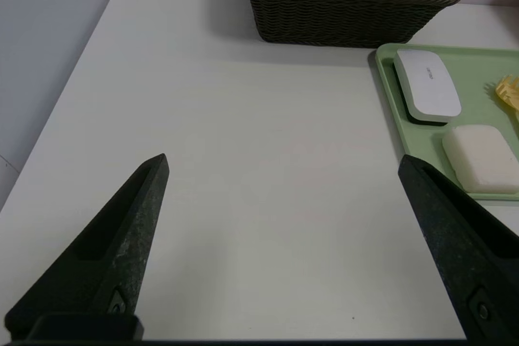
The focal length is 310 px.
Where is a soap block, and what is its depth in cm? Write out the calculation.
Location: (486, 166)
Edge pixels: (465, 124), (499, 193)
Size in pixels = √((499 - 465)² + (193 - 124)²) = 77 px
Real size ≈ 8.6 cm
Depth = focal length · real size / size in pixels = 310 · 8.6 / 77 = 34.6 cm
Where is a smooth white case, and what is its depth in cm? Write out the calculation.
Location: (426, 83)
Edge pixels: (403, 92), (450, 77)
Size in pixels = √((450 - 403)² + (92 - 77)²) = 49 px
Real size ≈ 6.2 cm
Depth = focal length · real size / size in pixels = 310 · 6.2 / 49 = 39.2 cm
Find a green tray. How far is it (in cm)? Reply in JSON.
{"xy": [477, 66], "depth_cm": 45.9}
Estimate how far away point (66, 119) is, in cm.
37.1
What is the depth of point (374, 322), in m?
0.268
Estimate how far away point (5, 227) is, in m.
0.297
